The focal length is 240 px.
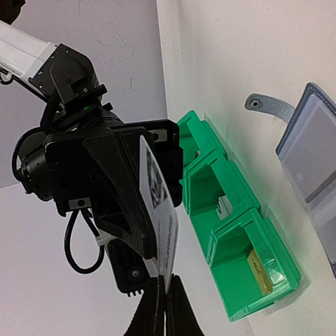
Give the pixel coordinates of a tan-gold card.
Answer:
(259, 271)

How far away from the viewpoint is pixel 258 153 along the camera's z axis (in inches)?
12.10

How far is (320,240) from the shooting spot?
0.653ft

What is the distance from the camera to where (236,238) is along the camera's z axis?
339 millimetres

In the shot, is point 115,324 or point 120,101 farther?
point 120,101

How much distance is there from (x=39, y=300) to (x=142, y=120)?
72.8cm

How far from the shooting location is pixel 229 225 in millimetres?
313

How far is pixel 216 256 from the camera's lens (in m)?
0.37

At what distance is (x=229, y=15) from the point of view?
0.26 m

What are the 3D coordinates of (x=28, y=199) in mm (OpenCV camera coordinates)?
(-556, 127, 842)

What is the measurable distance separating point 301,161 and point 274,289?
15.2 centimetres

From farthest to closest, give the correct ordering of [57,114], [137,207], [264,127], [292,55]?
1. [264,127]
2. [57,114]
3. [292,55]
4. [137,207]

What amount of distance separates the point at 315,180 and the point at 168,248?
17.1 cm

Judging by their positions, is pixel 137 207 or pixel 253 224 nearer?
pixel 137 207

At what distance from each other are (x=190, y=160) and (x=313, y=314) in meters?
0.40

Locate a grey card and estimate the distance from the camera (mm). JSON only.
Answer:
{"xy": [321, 150], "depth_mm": 177}

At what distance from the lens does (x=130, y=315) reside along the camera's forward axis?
544 mm

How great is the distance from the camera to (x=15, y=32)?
0.716 ft

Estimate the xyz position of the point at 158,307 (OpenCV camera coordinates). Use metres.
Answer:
(-0.003, 0.046, 0.070)
